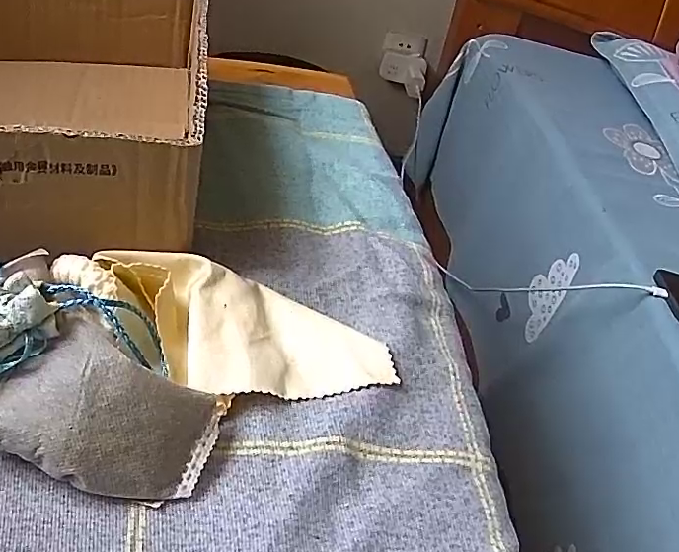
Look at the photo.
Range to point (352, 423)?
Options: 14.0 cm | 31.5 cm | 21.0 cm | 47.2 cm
31.5 cm

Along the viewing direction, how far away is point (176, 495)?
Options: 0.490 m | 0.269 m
0.269 m

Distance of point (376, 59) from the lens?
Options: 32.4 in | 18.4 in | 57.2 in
57.2 in

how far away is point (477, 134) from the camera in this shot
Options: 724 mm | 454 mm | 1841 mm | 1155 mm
1155 mm

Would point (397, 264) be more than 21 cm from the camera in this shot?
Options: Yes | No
Yes

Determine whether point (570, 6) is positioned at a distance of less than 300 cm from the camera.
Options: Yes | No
Yes

